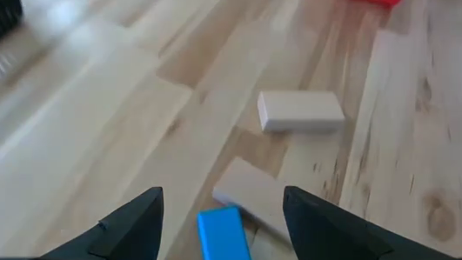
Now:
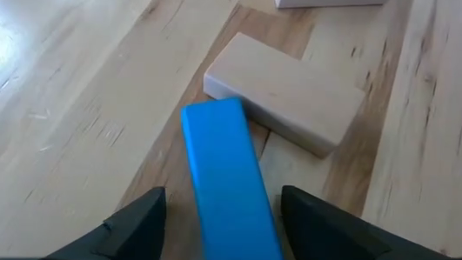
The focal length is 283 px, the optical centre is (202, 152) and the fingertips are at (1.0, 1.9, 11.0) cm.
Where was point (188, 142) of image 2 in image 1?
[202, 238]
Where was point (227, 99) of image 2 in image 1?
[229, 207]
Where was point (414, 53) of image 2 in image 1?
[355, 169]
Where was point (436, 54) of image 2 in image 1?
[370, 170]
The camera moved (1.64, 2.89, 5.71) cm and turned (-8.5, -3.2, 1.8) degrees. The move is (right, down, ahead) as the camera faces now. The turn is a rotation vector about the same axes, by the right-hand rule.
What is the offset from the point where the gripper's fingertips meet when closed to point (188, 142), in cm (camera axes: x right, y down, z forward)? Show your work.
Match in image 1: (202, 238)
Lens distortion: small
Without the rotation = (202, 238) rotated by (8.5, 3.2, -1.8) degrees = (220, 194)
Shift in y = 194 - 142 = 52 px
Pixels from centre = 194 - 152 = 42 px
Depth = (focal length * move down - pixels from centre * move ahead) / shift = (283 * 2.89 - 42 * 5.71) / 52 = (817.87 - 239.82) / 52 = 578.05 / 52 = 11.1 cm
Right of the camera = (x - centre x) * depth / focal length = (188 - 202) * 11.1 / 283 = -0.5 cm
Down from the camera = (y - centre y) * depth / focal length = (142 - 152) * 11.1 / 283 = -0.4 cm
Offset = (right, down, depth) - fingertips = (-0.5, -0.4, 11.1) - (1.0, 1.9, 11.0) = (-1.5, -2.3, 0.1) cm
Would closing now pinch that exact spot? no
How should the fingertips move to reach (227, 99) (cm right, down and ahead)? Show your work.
Match in image 1: (229, 207)
Lens distortion: small
Without the rotation = (229, 207) rotated by (8.5, 3.2, -1.8) degrees = (246, 163)
Shift in y = 163 - 99 = 64 px
Pixels from centre = 163 - 152 = 11 px
Depth = (focal length * move down - pixels from centre * move ahead) / shift = (283 * 2.89 - 11 * 5.71) / 64 = (817.87 - 62.81) / 64 = 755.06 / 64 = 11.8 cm
Right of the camera = (x - centre x) * depth / focal length = (227 - 202) * 11.8 / 283 = 1.0 cm
Down from the camera = (y - centre y) * depth / focal length = (99 - 152) * 11.8 / 283 = -2.2 cm
Offset = (right, down, depth) - fingertips = (1.0, -2.2, 11.8) - (1.0, 1.9, 11.0) = (0.0, -4.1, 0.8) cm
Would closing now pinch that exact spot? no
